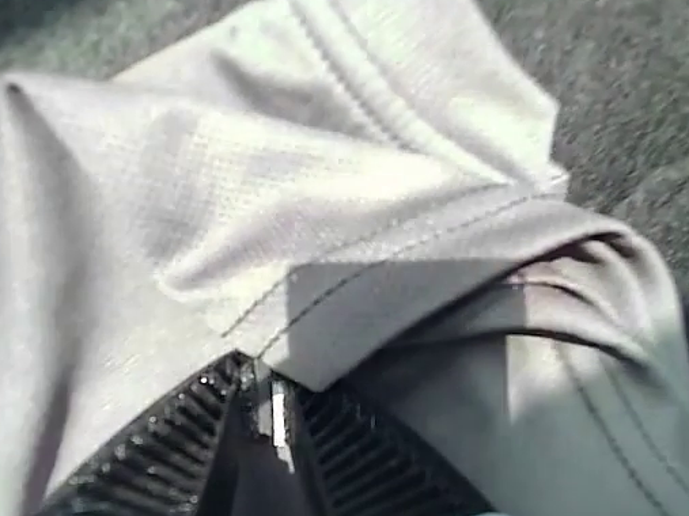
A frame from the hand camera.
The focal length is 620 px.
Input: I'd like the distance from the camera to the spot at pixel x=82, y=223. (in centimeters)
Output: about 12.1 centimeters
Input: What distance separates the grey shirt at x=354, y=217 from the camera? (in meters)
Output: about 0.125 meters
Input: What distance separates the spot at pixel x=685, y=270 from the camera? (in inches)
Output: about 5.8 inches
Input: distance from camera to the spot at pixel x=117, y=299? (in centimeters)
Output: about 12.4 centimeters
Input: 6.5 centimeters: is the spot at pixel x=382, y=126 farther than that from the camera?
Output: yes
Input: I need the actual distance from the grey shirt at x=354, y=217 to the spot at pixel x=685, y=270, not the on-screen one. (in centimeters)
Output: about 8.2 centimeters
